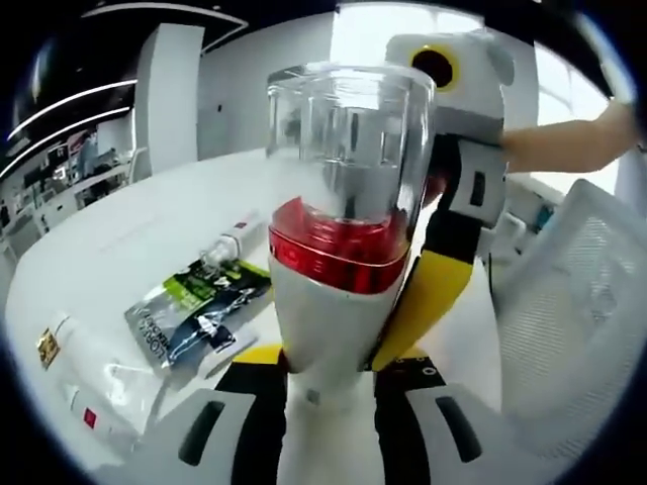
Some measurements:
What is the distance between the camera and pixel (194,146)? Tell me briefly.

From the viewpoint of this photo, pixel (194,146) is 226.9 cm away.

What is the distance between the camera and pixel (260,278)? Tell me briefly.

From the viewpoint of this photo, pixel (260,278) is 21.6 cm away.

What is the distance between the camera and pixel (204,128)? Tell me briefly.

From the viewpoint of this photo, pixel (204,128) is 264.3 cm away.

